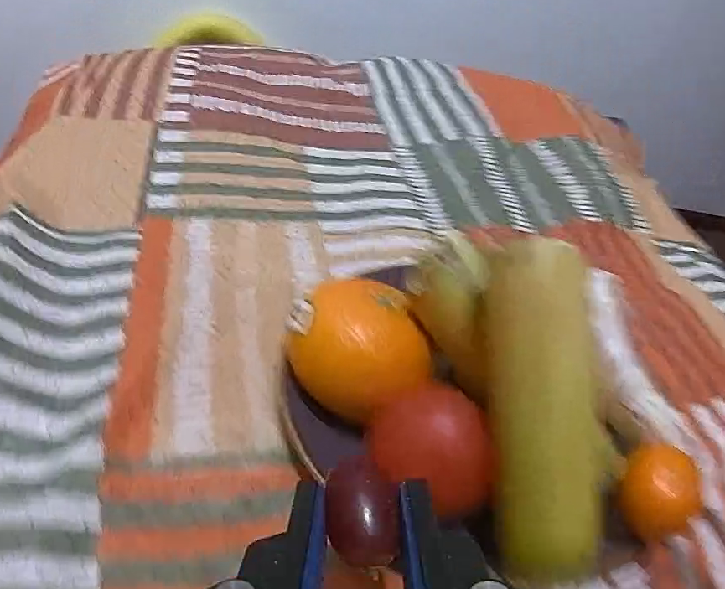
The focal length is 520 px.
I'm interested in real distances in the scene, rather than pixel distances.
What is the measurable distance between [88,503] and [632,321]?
0.321 metres

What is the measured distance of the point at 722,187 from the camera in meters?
1.747

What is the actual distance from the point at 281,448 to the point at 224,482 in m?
0.027

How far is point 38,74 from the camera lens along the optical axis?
1.002 meters

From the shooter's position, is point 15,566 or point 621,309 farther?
point 621,309

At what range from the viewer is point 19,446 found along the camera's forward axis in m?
0.173

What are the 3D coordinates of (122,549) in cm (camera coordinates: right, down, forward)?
(-8.6, 8.7, 15.1)

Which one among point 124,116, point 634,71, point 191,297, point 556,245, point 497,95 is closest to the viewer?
point 556,245

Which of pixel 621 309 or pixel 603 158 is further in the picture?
pixel 603 158

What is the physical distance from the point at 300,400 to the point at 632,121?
1.693 m

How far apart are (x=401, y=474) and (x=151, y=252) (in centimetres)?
21.1

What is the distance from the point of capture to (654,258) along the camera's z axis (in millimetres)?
386

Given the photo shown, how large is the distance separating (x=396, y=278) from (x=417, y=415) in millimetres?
125

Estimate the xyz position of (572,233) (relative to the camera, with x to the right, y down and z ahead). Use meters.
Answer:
(0.161, -0.051, 0.376)

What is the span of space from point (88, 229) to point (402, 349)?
227mm

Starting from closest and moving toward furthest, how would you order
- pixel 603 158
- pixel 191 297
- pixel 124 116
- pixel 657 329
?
1. pixel 191 297
2. pixel 657 329
3. pixel 124 116
4. pixel 603 158

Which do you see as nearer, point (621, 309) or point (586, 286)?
point (586, 286)

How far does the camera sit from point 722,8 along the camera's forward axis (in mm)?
1203

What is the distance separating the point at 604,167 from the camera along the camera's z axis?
17.56 inches

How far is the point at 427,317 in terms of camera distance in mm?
192

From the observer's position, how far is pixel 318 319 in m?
0.193

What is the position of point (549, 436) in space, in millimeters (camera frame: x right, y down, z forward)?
(54, 40, 137)

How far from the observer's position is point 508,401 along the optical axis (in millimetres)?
146
